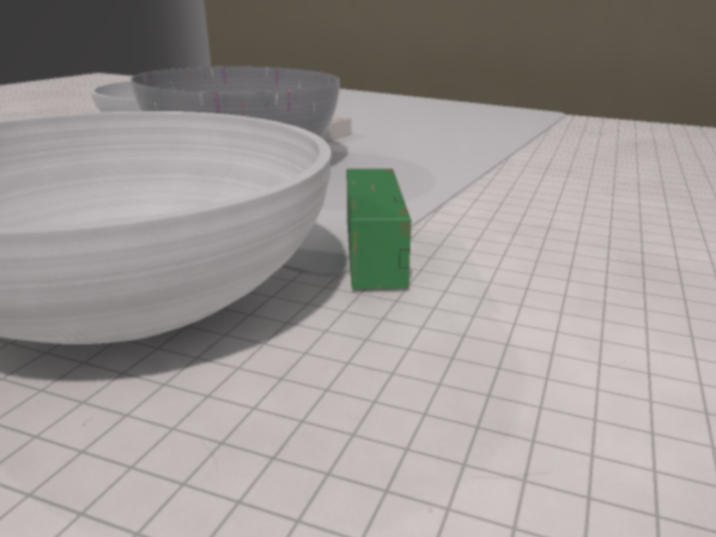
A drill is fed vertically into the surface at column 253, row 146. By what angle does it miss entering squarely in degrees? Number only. 77
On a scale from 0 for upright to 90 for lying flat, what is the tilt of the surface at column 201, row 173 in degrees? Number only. 34
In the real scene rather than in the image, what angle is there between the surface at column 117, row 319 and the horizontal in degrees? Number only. 52
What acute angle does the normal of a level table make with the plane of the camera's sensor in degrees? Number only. 25
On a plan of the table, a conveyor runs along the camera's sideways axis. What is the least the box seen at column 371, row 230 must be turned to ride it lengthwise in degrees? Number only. 88
